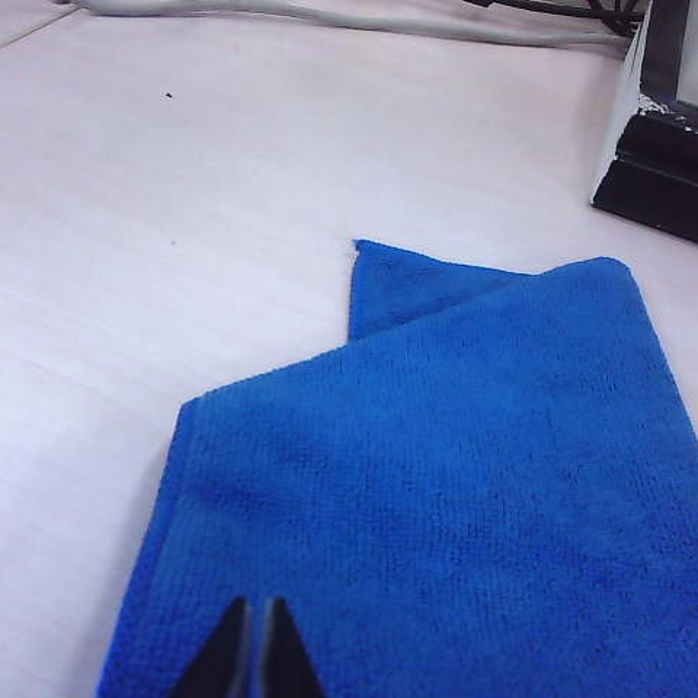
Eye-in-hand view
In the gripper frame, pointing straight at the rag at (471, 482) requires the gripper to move down.
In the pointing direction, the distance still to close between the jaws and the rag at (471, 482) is 0.08m.
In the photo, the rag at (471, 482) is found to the right of the gripper.
